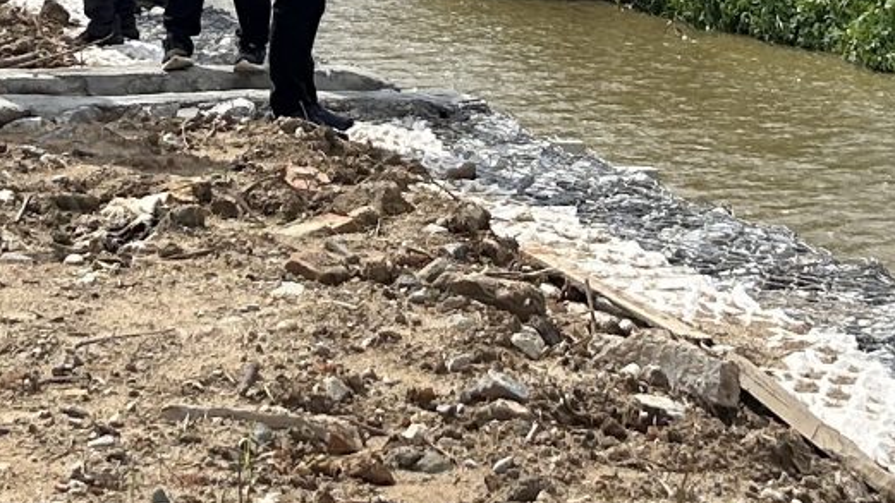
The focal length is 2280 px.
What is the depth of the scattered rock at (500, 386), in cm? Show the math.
Edge pixels: (462, 391), (530, 393)
Physical size ≈ 16.1 cm
Size in pixels = √((530 − 462)² + (393 − 391)²) = 68 px
Depth = focal length × physical size / size in pixels = 2280 × 16.1 / 68 = 539.8 cm
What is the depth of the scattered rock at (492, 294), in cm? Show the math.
Edge pixels: (442, 276), (545, 313)
Physical size ≈ 29.7 cm
Size in pixels = √((545 − 442)² + (313 − 276)²) = 109 px
Depth = focal length × physical size / size in pixels = 2280 × 29.7 / 109 = 621.2 cm
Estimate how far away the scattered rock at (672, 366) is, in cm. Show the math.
Edge pixels: (604, 345), (740, 406)
Physical size ≈ 36.4 cm
Size in pixels = √((740 − 604)² + (406 − 345)²) = 149 px
Depth = focal length × physical size / size in pixels = 2280 × 36.4 / 149 = 557.0 cm
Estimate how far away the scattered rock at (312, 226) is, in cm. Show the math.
Edge pixels: (274, 233), (356, 221)
Physical size ≈ 25.0 cm
Size in pixels = √((356 − 274)² + (233 − 221)²) = 83 px
Depth = focal length × physical size / size in pixels = 2280 × 25.0 / 83 = 686.7 cm
